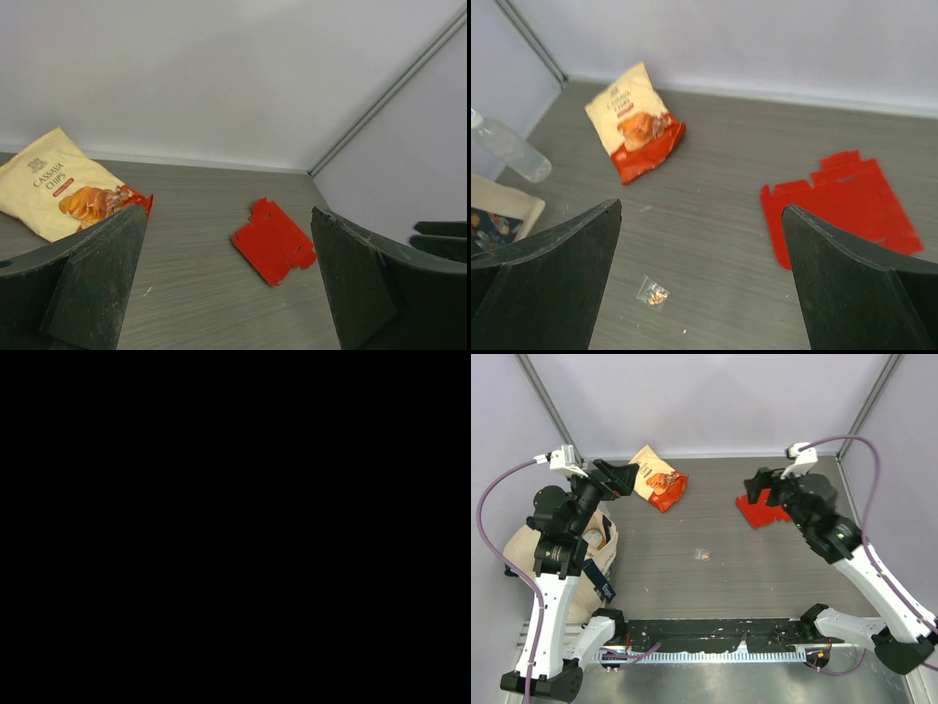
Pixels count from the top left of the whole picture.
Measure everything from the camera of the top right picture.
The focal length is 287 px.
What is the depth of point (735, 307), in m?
0.458
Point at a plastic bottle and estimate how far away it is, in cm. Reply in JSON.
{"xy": [507, 146], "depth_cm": 57.3}
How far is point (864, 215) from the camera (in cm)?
48.8
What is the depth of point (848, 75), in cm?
58.2
